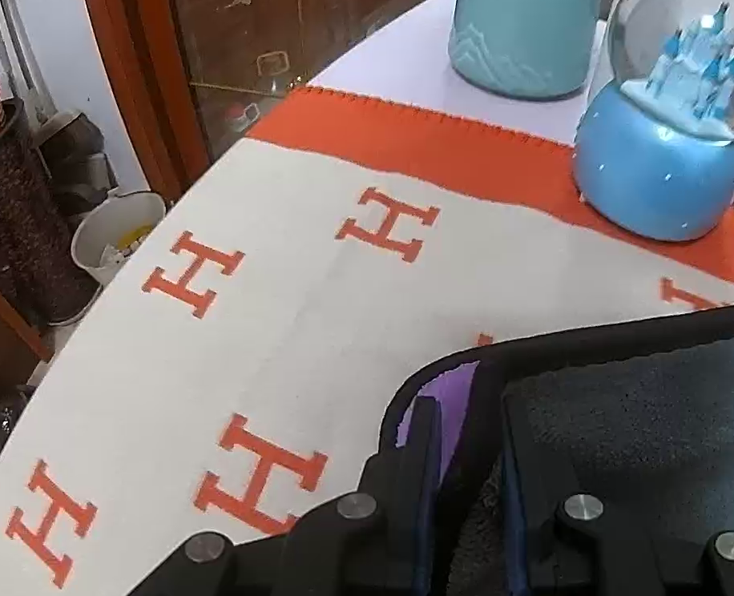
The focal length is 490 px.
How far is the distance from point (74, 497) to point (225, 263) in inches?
5.60

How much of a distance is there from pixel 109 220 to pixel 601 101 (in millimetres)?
1266

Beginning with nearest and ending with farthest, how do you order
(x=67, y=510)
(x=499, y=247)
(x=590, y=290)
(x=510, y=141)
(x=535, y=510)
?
(x=535, y=510) → (x=67, y=510) → (x=590, y=290) → (x=499, y=247) → (x=510, y=141)

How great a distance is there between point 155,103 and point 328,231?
92.9cm

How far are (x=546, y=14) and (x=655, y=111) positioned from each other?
0.409 feet

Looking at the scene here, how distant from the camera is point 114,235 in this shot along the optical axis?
1204 millimetres

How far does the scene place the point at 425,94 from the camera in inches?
13.44

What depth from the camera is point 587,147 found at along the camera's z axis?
0.789 ft

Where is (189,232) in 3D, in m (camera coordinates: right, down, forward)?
(-0.104, -0.036, 0.271)

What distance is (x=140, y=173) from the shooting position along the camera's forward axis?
1146mm

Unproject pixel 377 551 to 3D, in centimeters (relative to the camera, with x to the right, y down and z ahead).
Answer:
(0.0, 3.9, 7.0)

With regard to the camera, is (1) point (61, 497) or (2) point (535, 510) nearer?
(2) point (535, 510)

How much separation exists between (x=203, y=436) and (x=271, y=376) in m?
0.04

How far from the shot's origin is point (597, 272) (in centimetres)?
23.5

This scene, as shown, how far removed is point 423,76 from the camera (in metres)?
0.36

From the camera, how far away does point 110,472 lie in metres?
0.19

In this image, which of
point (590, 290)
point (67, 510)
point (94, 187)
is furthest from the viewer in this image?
point (94, 187)

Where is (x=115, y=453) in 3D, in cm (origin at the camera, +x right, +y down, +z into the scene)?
(-11.7, 6.9, 19.5)

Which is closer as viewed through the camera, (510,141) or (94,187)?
(510,141)

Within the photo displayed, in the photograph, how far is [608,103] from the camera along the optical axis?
223mm

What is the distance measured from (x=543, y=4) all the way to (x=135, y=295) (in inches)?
12.10

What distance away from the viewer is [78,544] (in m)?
0.17
